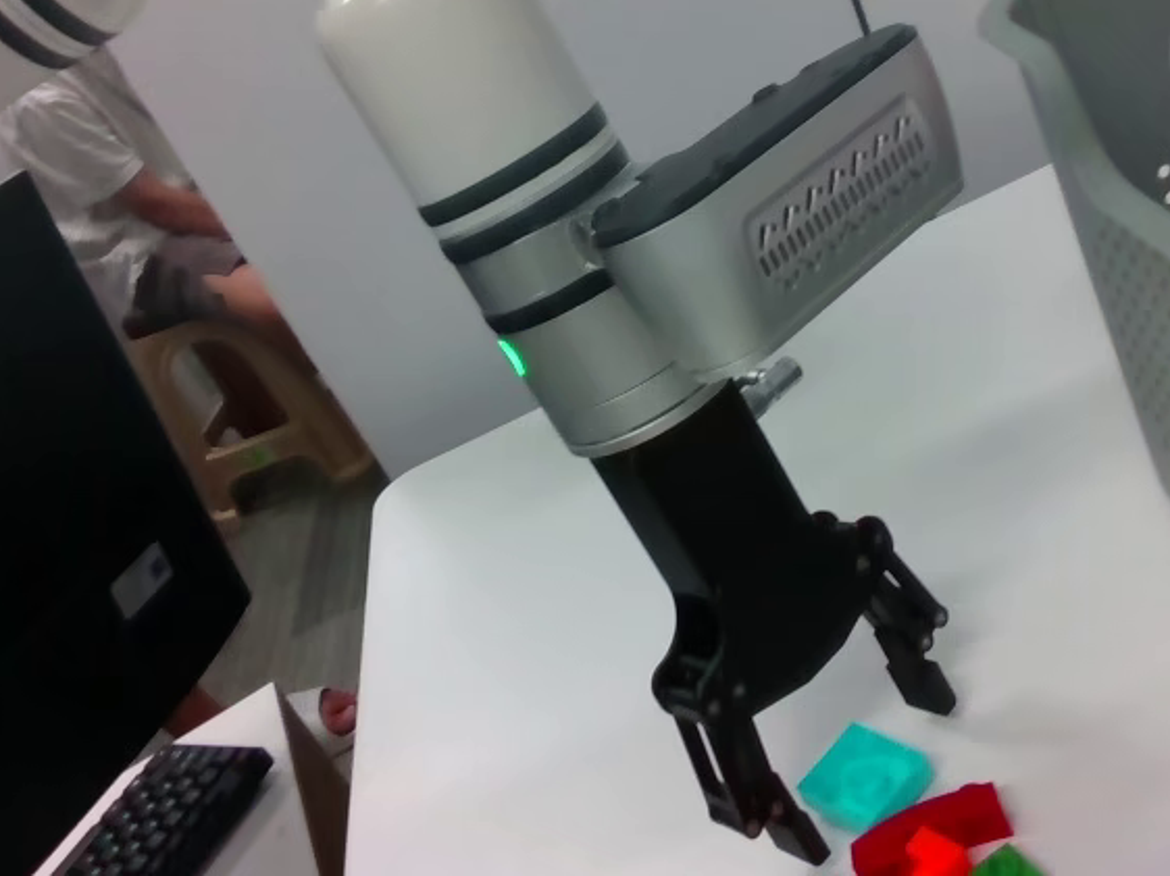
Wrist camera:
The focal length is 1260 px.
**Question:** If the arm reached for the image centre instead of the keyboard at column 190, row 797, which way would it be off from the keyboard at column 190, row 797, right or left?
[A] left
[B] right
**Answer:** B

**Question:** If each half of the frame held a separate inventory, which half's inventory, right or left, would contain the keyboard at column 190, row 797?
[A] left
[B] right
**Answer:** A

